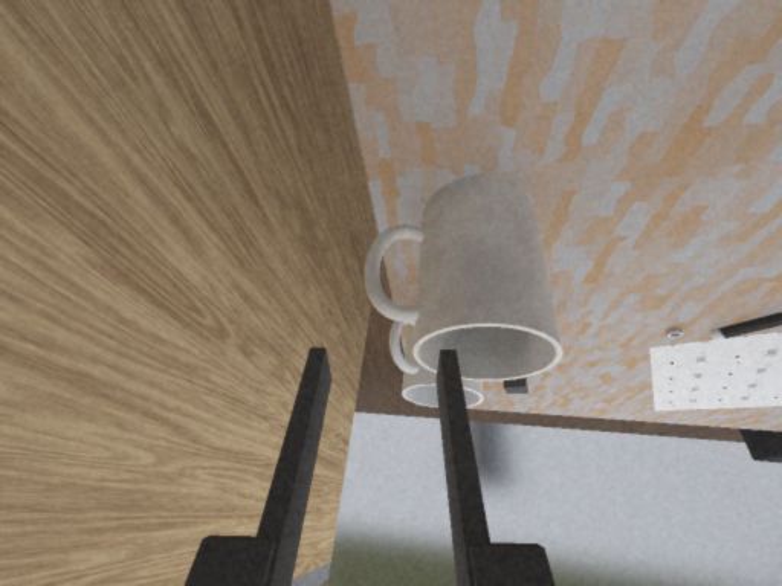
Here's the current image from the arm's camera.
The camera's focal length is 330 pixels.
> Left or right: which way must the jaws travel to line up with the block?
Right
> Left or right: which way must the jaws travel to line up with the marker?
Right
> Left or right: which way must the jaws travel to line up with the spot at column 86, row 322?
Left
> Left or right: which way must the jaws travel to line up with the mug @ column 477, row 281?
Right
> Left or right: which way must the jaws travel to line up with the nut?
Right
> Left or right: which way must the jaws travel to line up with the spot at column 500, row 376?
Right
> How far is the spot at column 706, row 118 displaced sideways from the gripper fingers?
17.1 cm to the right
